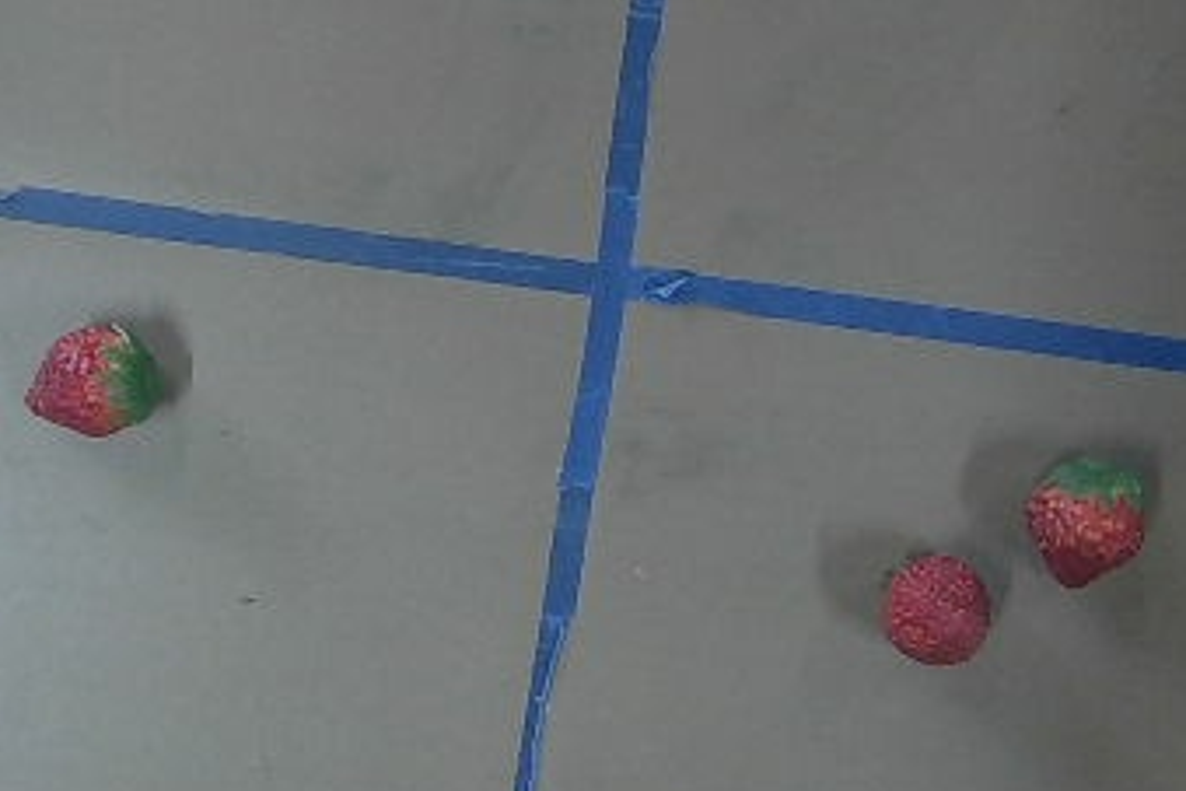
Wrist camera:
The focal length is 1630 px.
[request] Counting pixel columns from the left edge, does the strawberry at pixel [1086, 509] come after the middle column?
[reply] yes
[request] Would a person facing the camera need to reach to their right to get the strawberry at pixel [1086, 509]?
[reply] no
